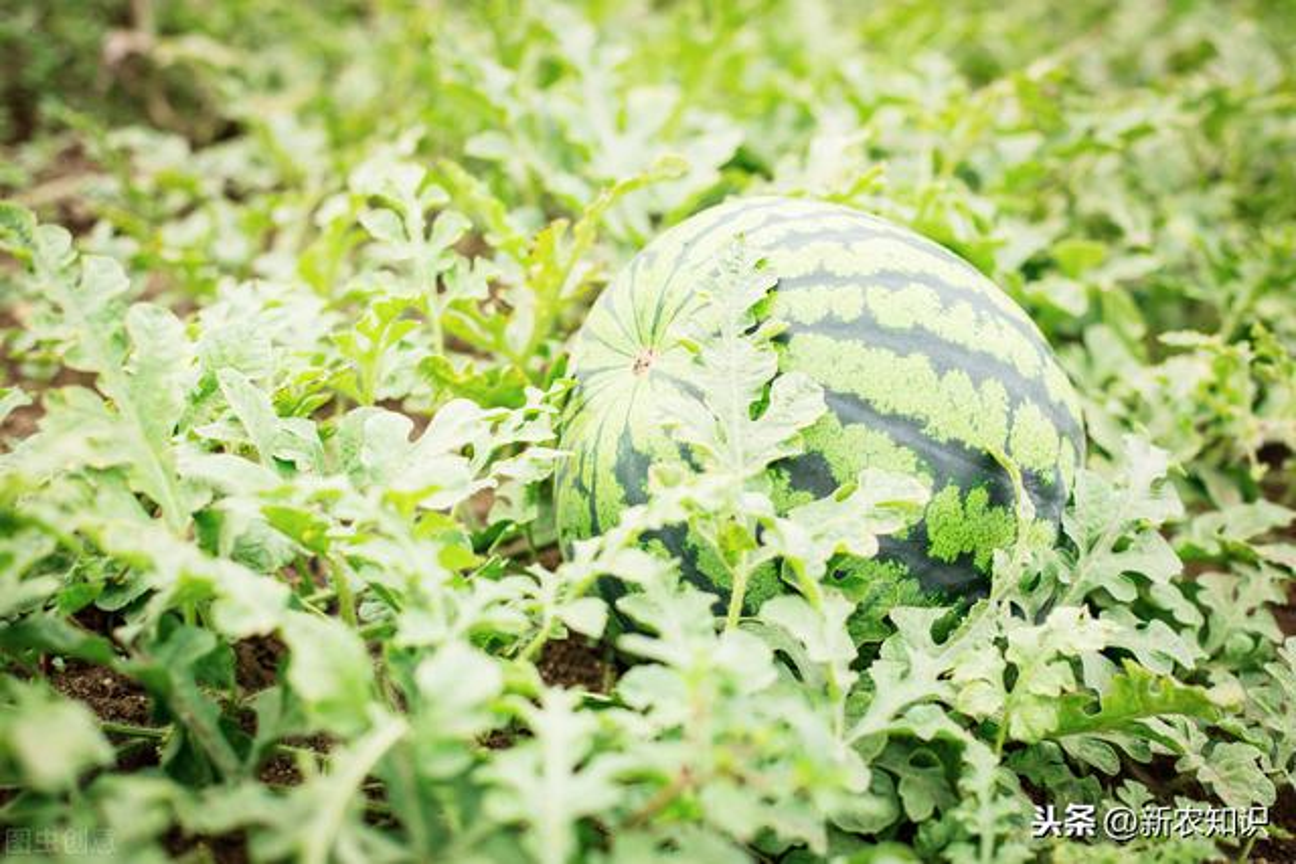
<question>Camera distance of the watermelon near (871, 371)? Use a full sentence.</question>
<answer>In this image, the depth of the watermelon near (871, 371) is roughly 713 millimeters.</answer>
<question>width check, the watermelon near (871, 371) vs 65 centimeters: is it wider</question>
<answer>no</answer>
